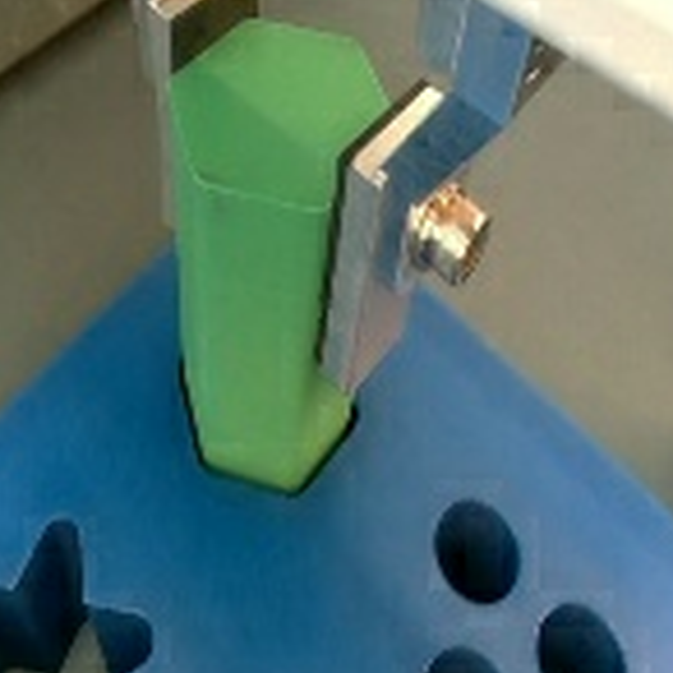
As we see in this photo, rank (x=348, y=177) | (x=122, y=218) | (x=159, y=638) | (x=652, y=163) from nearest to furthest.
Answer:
(x=348, y=177) → (x=159, y=638) → (x=122, y=218) → (x=652, y=163)

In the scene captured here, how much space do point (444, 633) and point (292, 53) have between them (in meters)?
0.093

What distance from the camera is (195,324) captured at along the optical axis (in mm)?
141

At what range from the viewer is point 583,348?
0.259m

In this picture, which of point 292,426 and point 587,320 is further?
point 587,320

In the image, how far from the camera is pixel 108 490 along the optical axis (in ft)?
0.512

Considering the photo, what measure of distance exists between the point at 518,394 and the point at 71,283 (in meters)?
0.147

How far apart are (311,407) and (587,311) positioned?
0.149 metres

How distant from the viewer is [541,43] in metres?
0.101

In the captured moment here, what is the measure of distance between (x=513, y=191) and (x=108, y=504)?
190mm

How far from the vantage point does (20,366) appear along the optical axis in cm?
22.2

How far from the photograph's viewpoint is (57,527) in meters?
0.153

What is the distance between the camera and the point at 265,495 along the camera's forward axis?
6.35 inches

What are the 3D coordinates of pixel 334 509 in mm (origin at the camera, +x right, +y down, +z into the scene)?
(-1, 29, 162)

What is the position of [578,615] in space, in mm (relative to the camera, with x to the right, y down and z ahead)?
(52, 46, 163)

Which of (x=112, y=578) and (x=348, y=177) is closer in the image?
(x=348, y=177)

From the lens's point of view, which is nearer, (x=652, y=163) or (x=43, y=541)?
(x=43, y=541)

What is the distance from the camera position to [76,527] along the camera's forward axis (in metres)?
0.152

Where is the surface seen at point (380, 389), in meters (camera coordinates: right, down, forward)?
(0.010, 0.010, 0.179)

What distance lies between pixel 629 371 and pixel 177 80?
18.3 centimetres

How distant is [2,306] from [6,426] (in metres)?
0.083

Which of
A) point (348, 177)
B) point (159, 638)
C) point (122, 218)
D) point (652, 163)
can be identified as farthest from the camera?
point (652, 163)

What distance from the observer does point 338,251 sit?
123 millimetres
